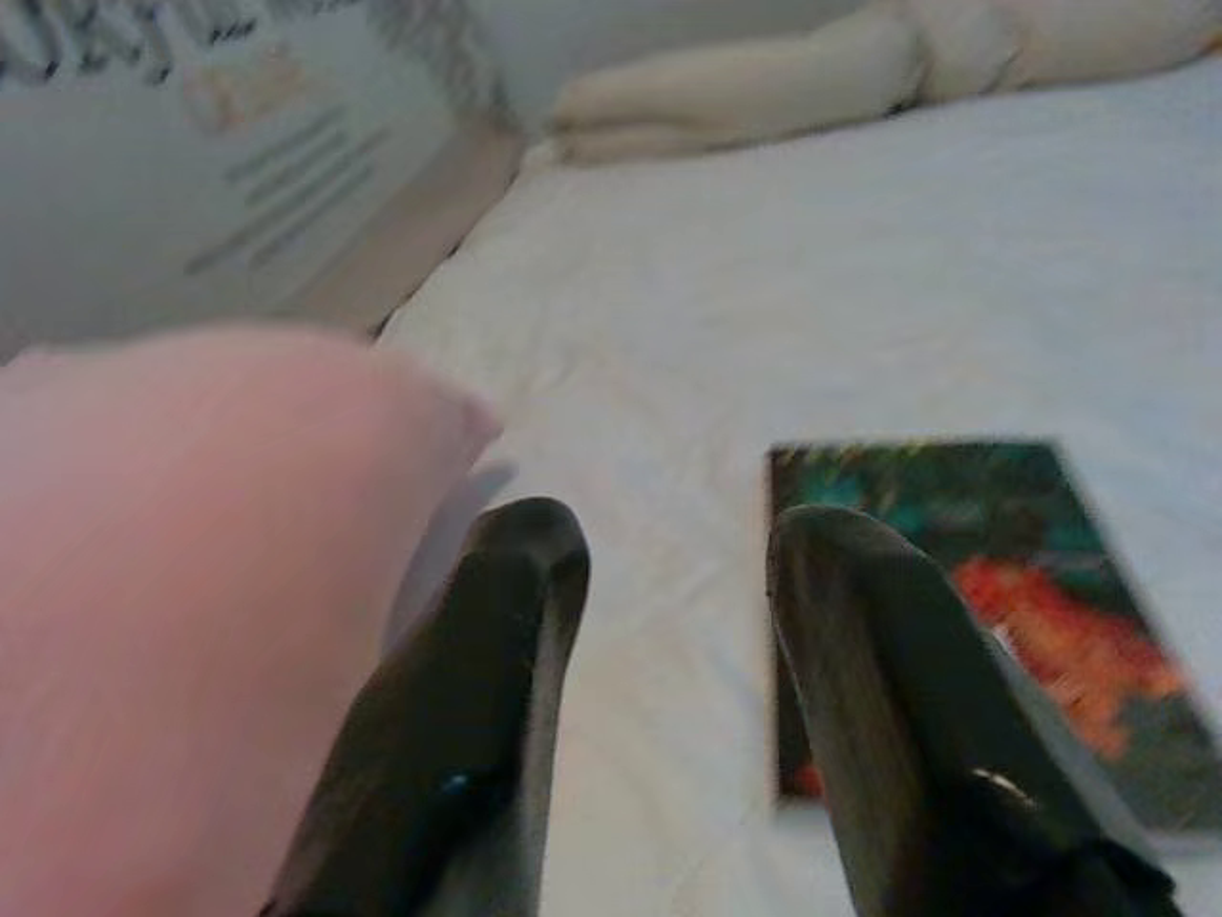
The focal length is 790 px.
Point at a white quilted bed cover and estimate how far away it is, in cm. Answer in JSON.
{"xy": [995, 266], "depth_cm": 61.4}
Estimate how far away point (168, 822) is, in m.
0.203
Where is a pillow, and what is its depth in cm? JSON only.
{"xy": [850, 71], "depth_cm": 99.9}
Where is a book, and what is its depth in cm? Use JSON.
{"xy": [995, 511], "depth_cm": 37.2}
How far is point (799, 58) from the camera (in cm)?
100.5
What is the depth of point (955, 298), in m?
0.580
